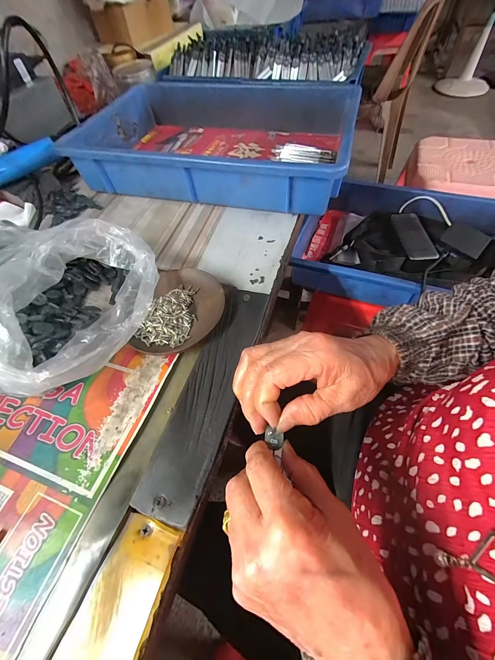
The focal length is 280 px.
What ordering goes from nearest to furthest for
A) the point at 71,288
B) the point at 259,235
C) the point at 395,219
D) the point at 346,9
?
the point at 71,288 < the point at 259,235 < the point at 395,219 < the point at 346,9

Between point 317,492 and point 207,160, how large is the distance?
0.39m

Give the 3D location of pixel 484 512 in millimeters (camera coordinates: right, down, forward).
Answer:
(149, 115, 174)

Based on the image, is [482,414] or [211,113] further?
[211,113]

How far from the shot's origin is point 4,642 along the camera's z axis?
0.18 m

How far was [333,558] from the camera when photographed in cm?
13.5

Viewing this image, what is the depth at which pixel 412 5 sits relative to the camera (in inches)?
63.68

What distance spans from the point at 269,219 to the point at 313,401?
0.31m

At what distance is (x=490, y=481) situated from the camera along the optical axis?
0.18 metres

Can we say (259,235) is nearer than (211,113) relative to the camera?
Yes

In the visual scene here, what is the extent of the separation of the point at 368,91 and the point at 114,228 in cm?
165.1

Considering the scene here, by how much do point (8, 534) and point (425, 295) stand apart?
44.1 centimetres

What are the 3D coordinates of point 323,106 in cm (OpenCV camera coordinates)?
(14.0, -41.0, 50.7)

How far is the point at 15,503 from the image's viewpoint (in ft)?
0.73

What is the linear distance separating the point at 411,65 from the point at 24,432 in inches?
78.56

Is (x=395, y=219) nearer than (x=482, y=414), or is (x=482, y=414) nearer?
(x=482, y=414)

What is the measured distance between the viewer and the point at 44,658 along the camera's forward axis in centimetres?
16.9

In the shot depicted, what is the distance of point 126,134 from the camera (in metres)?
0.54

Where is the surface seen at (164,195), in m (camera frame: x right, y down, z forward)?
(-0.134, -0.218, 0.449)

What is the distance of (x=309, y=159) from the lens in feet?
1.60

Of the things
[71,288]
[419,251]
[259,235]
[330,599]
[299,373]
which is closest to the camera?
[330,599]

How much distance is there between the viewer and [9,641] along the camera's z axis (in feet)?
0.58
